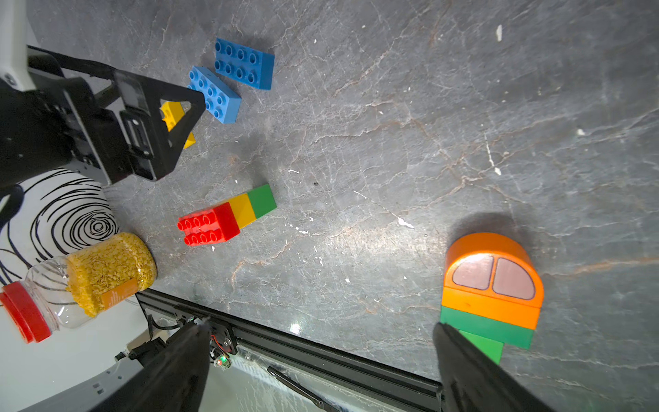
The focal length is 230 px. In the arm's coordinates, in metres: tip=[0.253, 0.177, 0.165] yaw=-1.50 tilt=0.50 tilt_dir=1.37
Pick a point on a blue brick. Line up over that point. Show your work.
Blue brick: at (243, 63)
Where the gripper would land: (400, 210)
Offset right in the image ~ -0.165 m
Offset up in the image ~ 0.130 m
Image right, in the arm's axes = (cos(yaw), sin(yaw)) = (cos(-1.50), sin(-1.50)) = (0.071, -0.997)
Image up, in the arm's axes = (-sin(yaw), cos(yaw)) = (0.997, 0.071)
Move = offset right * image right + offset up * image up = -0.165 * (0.071, -0.997) + 0.130 * (0.997, 0.071) = (0.118, 0.174) m
New position = tip + move = (0.253, 0.177) + (0.118, 0.174) = (0.371, 0.351) m
Length of the move = sqrt(0.118**2 + 0.174**2) = 0.210 m
Lined up before moving (within 0.02 m)? 0.210 >= 0.02, so no
